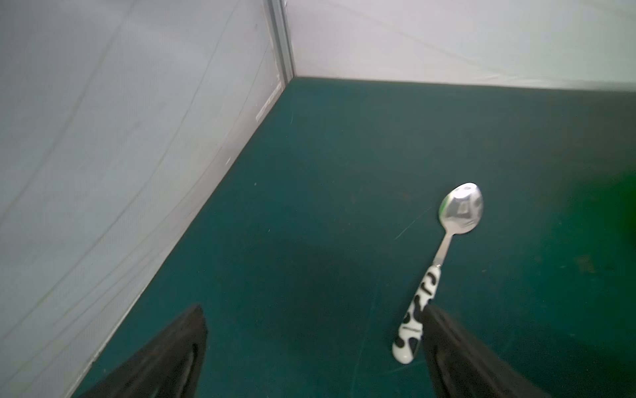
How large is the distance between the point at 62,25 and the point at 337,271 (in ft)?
1.02

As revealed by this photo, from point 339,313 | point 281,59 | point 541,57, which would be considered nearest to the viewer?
point 339,313

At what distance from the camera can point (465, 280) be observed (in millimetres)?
202

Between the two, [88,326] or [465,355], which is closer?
[465,355]

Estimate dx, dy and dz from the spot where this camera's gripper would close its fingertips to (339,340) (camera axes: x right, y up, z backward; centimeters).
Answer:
(2.1, -6.7, -9.4)

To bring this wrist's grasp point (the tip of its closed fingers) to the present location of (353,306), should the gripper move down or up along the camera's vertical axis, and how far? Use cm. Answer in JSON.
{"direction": "down", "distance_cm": 4.7}

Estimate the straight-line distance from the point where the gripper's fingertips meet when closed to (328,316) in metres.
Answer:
0.12

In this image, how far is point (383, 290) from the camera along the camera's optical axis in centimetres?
20.7

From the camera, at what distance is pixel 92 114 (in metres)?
0.21

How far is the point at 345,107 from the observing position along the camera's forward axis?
0.39m

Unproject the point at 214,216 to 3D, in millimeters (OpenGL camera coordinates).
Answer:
(-130, -29, -290)

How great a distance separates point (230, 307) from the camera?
21.7 centimetres

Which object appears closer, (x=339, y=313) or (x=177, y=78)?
(x=339, y=313)

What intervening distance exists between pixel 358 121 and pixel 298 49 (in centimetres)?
19.6

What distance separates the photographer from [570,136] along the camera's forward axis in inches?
11.29

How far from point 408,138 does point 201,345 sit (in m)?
0.32

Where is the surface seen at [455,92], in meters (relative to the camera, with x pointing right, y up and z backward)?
(0.238, 0.157, -0.374)

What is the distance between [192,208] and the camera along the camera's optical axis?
325 millimetres

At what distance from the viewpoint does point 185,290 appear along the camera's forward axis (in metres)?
0.24

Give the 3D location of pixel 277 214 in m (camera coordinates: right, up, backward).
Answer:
(-0.045, -0.025, -0.277)

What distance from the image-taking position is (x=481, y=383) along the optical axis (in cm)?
6.3

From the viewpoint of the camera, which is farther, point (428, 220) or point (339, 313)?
point (428, 220)

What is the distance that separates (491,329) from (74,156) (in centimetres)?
38.8

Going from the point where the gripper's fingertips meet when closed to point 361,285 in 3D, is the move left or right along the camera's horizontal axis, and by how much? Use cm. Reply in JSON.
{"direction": "right", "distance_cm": 4.5}

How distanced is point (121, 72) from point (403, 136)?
0.34m

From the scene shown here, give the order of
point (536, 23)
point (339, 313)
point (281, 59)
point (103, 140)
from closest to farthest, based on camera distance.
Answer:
1. point (339, 313)
2. point (103, 140)
3. point (536, 23)
4. point (281, 59)

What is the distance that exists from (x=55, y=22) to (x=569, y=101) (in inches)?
23.75
